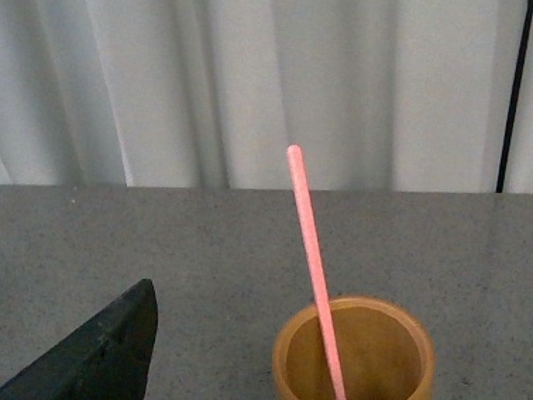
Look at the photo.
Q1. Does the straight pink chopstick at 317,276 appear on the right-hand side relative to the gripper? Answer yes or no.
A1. no

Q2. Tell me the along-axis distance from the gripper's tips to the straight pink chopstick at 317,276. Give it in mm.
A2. 160 mm

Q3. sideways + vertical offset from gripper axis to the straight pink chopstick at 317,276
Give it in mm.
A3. left by 15 mm and down by 133 mm

